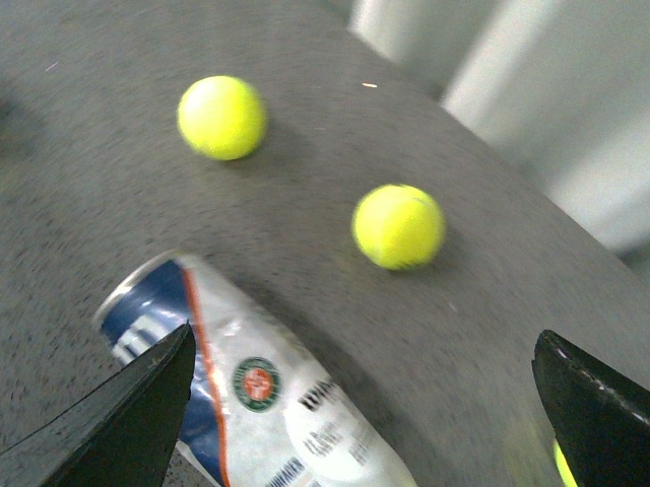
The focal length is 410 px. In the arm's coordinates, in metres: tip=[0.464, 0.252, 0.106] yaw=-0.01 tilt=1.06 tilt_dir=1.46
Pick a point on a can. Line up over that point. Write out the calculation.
Can: pixel (255, 397)
Where the gripper would land: (294, 413)
Gap right in the picture ~ -0.020 m
Gap up in the picture ~ 0.007 m
Picture right, in the arm's axes = (cos(yaw), sin(yaw)) = (cos(-0.01), sin(-0.01)) = (1.000, -0.010)
Picture up, in the arm's axes = (-sin(yaw), cos(yaw)) = (0.010, 1.000)
Move = gap right * picture right + gap up * picture up = -0.020 * (1.000, -0.010) + 0.007 * (0.010, 1.000) = (-0.020, 0.007) m
New position = tip + move = (0.464, 0.252) + (-0.020, 0.007) = (0.444, 0.259) m
Distance to move = sqrt((-0.020)**2 + 0.007**2) = 0.021 m
Lined up to begin with (within 0.02 m)? 0.021 >= 0.02, so no
